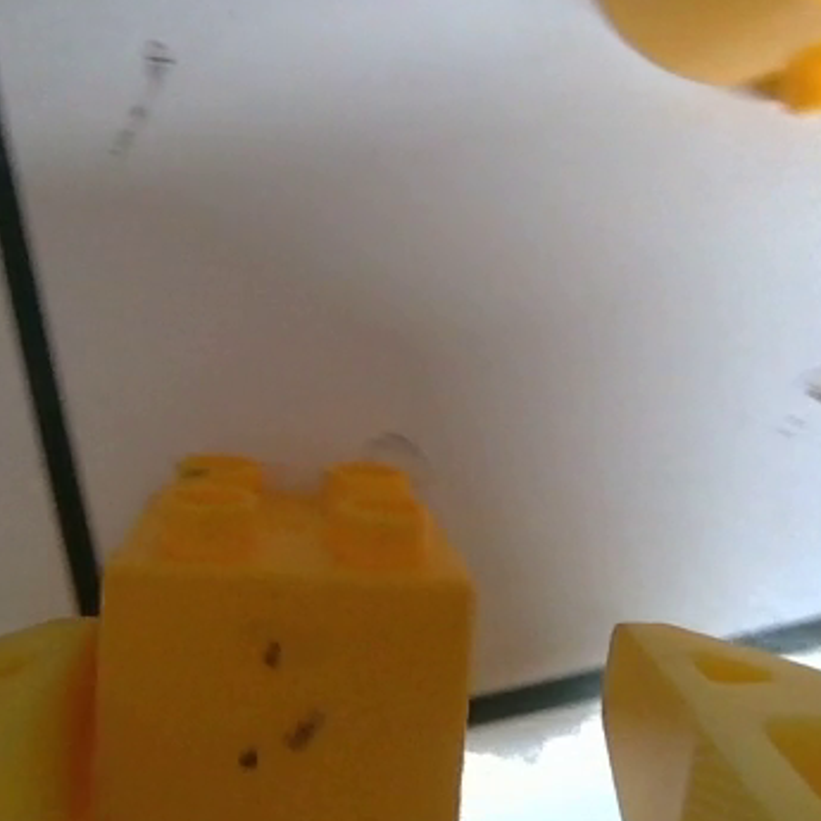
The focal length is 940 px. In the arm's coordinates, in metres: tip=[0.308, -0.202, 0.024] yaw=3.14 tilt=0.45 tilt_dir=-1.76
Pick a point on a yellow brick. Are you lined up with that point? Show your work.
Yellow brick: pixel (281, 700)
Going straight down, the gripper lands at: (361, 667)
Error right in the picture ~ -0.008 m
Error up in the picture ~ 0.004 m
Picture right, in the arm's axes = (cos(yaw), sin(yaw)) = (cos(3.14), sin(3.14)) = (-1.000, 0.002)
Picture up, in the arm's axes = (-sin(yaw), cos(yaw)) = (-0.002, -1.000)
Move = error right * picture right + error up * picture up = -0.008 * (-1.000, 0.002) + 0.004 * (-0.002, -1.000) = (0.008, -0.004) m
Goal = tip + move = (0.308, -0.202) + (0.008, -0.004) = (0.316, -0.206) m
Distance to move = sqrt(0.008**2 + (-0.004)**2) = 0.009 m
Lined up (within 0.02 m)? 0.009 < 0.02, so yes
